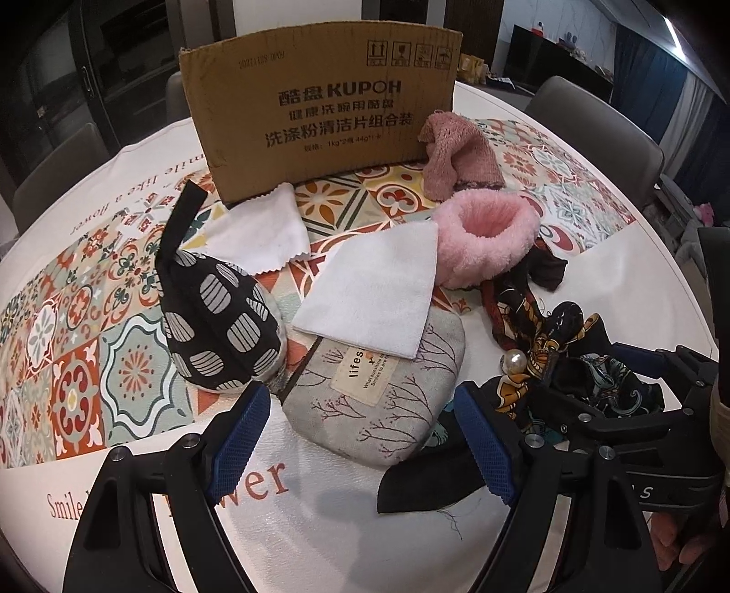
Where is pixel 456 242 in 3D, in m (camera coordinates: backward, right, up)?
(-0.147, 0.052, 0.037)

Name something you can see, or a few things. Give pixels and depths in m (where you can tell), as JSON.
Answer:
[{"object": "white cloth", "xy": [374, 297], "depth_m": 0.161}, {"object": "black spotted pouch", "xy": [219, 319], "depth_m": 0.117}, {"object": "tiled runner", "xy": [68, 365]}, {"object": "brown cardboard box", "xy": [319, 105], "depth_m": 0.177}, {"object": "grey tree-print pouch", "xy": [378, 392], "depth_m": 0.137}, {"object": "black fabric scrap", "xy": [424, 488], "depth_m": 0.120}]

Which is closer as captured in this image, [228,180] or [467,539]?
[467,539]

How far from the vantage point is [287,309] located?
179 millimetres

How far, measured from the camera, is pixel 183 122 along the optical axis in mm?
382

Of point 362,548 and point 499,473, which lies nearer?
point 499,473

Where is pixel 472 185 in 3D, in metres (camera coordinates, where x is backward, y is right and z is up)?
(-0.228, 0.102, 0.115)

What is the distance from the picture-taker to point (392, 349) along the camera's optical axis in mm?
144

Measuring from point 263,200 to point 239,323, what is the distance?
148mm

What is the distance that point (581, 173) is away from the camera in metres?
0.316

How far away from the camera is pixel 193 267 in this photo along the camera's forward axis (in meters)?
0.108

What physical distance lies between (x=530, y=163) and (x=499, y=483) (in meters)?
0.400

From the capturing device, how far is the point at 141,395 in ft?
0.471

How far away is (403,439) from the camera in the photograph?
11.9cm

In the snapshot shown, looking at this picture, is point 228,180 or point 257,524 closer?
point 257,524

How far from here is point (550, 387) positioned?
12.4 centimetres

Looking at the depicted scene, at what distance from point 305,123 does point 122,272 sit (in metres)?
0.217

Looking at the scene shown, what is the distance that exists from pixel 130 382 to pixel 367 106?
0.286 metres
